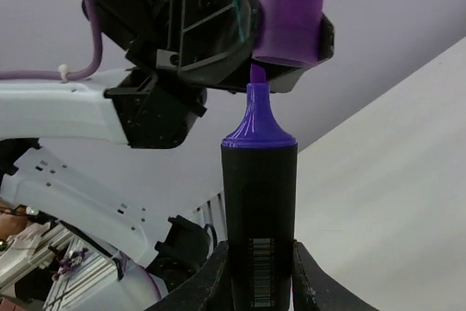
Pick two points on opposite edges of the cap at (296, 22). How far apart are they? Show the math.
True size: about 2.2 cm
Opposite edges: (262, 20), (319, 24)
Size in the image = sqrt((319 - 262)^2 + (24 - 20)^2) = 57 px
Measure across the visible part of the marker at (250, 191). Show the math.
True size: about 2.7 cm
Opposite edges: (224, 193), (295, 189)
Size in the image = sqrt((295 - 224)^2 + (193 - 189)^2) = 71 px
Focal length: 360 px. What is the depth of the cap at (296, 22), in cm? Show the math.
Distance from the camera = focal length * true size / size in the image = 360 * 2.2 / 57 = 13.9 cm
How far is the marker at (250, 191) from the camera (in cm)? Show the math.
Distance from the camera = focal length * true size / size in the image = 360 * 2.7 / 71 = 13.7 cm
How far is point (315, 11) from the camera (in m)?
0.134
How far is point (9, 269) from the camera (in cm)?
123.7
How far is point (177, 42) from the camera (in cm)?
20.5
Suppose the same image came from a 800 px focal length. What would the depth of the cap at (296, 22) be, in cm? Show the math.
Distance from the camera = focal length * true size / size in the image = 800 * 2.2 / 57 = 30.9 cm
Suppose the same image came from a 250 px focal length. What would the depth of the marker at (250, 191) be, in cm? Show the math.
Distance from the camera = focal length * true size / size in the image = 250 * 2.7 / 71 = 9.5 cm
